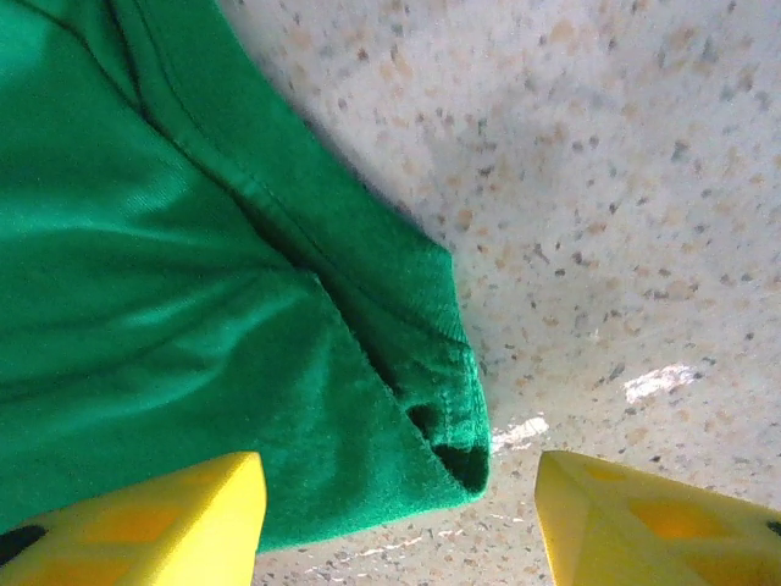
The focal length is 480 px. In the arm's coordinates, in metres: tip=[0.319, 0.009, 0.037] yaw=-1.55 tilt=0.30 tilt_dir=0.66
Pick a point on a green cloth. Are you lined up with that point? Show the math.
Green cloth: at (212, 296)
Going straight down, the gripper lands at: (413, 431)
Gap right in the picture: about -0.048 m
Gap up in the picture: about 0.030 m
Picture right, in the arm's axes = (cos(yaw), sin(yaw)) = (cos(-1.55), sin(-1.55)) = (0.021, -1.000)
Picture up, in the arm's axes = (-sin(yaw), cos(yaw)) = (1.000, 0.021)
Move = gap right * picture right + gap up * picture up = -0.048 * (0.021, -1.000) + 0.030 * (1.000, 0.021) = (0.029, 0.049) m
New position = tip + move = (0.319, 0.009) + (0.029, 0.049) = (0.348, 0.058) m
Distance to move = sqrt(0.029^2 + 0.049^2) = 0.057 m
Lined up (within 0.02 m)? 0.057 >= 0.02, so no
